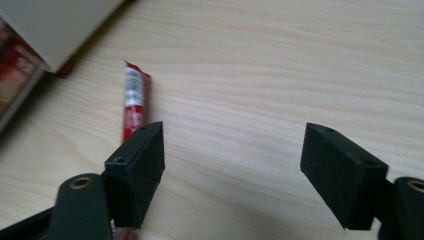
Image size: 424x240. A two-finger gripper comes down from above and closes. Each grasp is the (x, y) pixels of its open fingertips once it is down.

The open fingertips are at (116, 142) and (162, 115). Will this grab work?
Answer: Yes

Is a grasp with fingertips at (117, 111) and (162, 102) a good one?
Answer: Yes

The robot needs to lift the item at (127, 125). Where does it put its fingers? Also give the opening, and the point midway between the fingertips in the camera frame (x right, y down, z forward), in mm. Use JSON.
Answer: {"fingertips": [[118, 106], [163, 101]], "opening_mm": 35, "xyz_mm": [-54, -12, 168]}

